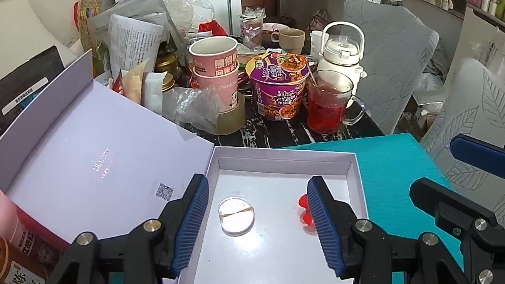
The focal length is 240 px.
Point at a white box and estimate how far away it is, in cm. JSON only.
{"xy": [358, 177], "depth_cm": 31.3}
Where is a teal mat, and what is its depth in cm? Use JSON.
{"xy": [391, 162], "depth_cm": 38.1}
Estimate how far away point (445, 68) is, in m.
1.39
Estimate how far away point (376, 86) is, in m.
0.70
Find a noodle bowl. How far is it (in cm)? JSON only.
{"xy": [282, 89], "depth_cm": 44.6}
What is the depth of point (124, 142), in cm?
27.4
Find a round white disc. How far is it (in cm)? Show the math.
Position in the image: (236, 215)
Opposite edges: (219, 219), (254, 213)
Apparent size = √((254 − 219)² + (219 − 213)²) = 36 px
Physical size ≈ 5.1 cm
Depth = focal length × physical size ÷ apparent size = 240 × 5.1 ÷ 36 = 34.0 cm
